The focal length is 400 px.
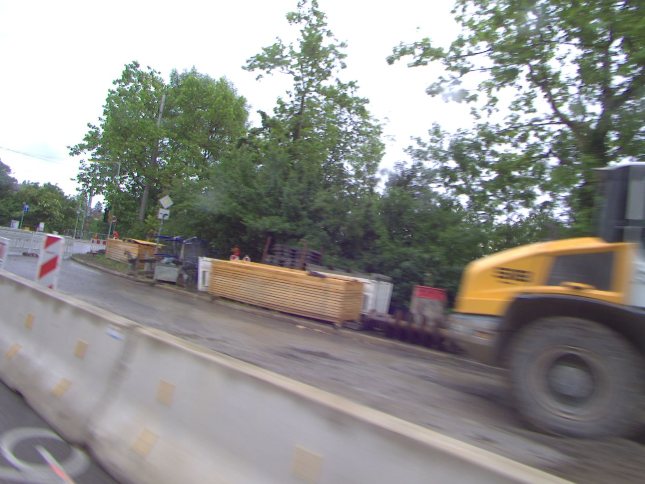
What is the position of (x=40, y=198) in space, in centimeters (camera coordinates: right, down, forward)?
(-3387, -503, 4987)

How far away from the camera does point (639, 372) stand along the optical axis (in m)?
3.68

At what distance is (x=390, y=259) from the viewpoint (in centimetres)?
1281

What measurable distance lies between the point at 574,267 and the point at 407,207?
953cm

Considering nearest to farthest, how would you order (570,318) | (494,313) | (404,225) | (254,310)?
1. (570,318)
2. (494,313)
3. (254,310)
4. (404,225)

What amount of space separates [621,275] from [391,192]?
10132 mm

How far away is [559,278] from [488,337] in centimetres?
108

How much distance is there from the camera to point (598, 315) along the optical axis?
174 inches

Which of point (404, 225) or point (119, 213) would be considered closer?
point (404, 225)

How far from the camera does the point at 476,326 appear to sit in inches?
185

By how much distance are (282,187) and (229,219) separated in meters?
2.20

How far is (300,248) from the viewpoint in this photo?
1272 cm

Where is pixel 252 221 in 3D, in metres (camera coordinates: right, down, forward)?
(-2.30, -0.65, 13.34)

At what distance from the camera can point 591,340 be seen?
3906mm

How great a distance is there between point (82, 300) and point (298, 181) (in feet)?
25.9

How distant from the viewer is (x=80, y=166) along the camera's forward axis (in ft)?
93.5

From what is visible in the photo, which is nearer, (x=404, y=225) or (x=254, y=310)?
(x=254, y=310)

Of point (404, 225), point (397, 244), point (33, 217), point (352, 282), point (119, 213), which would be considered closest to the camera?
point (352, 282)

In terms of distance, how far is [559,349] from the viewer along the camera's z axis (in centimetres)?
407

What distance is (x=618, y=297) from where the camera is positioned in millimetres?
4232

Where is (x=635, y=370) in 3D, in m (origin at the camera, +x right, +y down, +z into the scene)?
(3.06, 1.20, 3.69)

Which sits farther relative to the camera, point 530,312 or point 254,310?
point 254,310

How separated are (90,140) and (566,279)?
31760 mm
